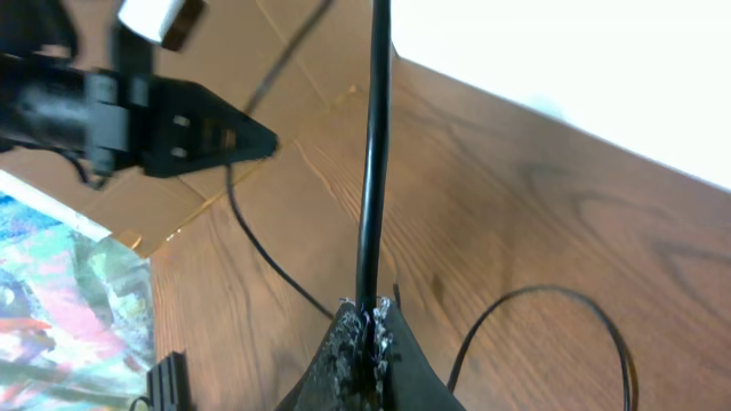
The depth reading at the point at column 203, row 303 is 71.5 centimeters.
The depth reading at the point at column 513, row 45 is 55.7 centimeters.
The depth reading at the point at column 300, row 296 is 61.3 centimeters.
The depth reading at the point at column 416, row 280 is 53.2 centimeters.
